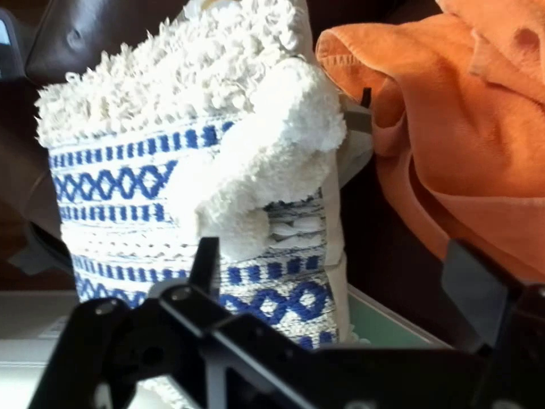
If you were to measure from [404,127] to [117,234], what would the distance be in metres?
0.341

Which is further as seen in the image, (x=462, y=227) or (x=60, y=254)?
(x=60, y=254)

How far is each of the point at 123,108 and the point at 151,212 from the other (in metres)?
0.123

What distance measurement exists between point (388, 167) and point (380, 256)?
0.357ft

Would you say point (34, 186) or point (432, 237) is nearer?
point (432, 237)

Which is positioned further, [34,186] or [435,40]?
[34,186]

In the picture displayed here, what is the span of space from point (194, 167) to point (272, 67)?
108mm

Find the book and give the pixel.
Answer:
(383, 323)

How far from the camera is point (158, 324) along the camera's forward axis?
0.110m

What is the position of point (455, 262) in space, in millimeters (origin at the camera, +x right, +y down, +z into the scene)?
(66, 21, 154)

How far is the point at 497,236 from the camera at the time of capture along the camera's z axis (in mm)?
430

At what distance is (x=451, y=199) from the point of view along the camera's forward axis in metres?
0.424

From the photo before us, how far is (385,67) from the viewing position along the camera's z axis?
1.535 ft

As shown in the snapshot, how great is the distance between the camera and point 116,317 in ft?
0.333

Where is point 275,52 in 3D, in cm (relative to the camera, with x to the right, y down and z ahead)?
(0.2, -12.8, 35.3)

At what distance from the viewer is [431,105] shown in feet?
1.400

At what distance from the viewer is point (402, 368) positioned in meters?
0.091

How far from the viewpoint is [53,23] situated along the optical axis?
83.7 centimetres
